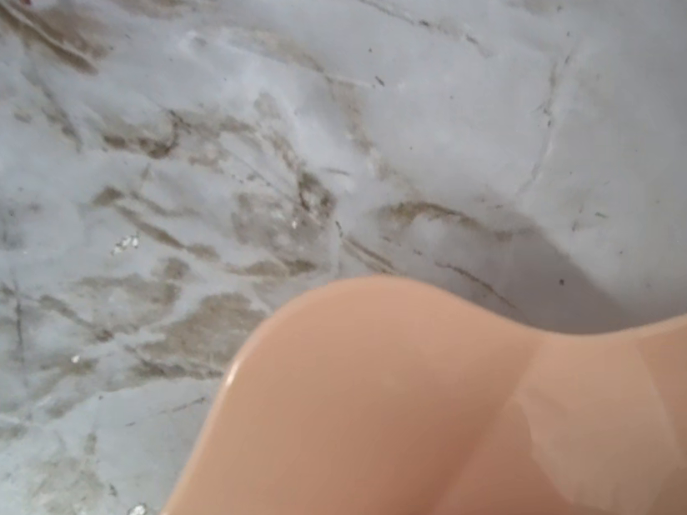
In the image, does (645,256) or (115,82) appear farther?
(115,82)

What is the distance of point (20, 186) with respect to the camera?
0.503ft

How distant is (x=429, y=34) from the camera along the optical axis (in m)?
0.145

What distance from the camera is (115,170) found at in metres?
0.151

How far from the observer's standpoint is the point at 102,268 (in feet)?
0.484

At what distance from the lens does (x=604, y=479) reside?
0.384 ft

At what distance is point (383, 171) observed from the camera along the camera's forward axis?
142 millimetres

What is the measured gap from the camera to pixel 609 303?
0.423 ft

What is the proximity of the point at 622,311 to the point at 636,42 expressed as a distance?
64 mm

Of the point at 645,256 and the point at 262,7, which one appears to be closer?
the point at 645,256

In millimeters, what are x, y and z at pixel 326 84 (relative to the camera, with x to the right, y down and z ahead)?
(-3, -39, 147)

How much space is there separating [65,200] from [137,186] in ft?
0.056

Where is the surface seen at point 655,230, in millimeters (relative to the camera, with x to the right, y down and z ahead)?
(78, -7, 130)

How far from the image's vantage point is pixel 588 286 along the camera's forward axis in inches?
5.13

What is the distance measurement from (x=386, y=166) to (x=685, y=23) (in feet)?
0.276

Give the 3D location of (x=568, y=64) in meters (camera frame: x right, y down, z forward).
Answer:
(0.057, -0.045, 0.139)

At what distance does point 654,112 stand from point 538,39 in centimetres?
3.4

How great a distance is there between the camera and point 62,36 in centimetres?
15.8

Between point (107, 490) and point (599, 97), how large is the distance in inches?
5.85
